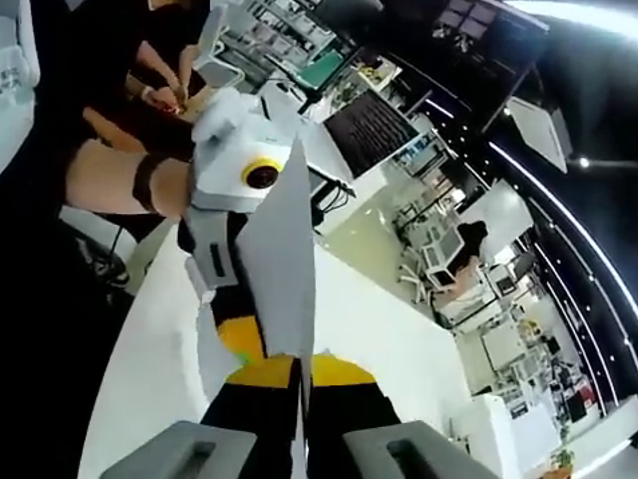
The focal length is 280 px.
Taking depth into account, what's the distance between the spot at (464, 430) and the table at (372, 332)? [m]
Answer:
0.45 m
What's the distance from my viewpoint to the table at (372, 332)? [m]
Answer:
0.66 m
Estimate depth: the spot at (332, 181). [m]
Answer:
0.70 m
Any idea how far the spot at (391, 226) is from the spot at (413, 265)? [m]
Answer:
0.90 m
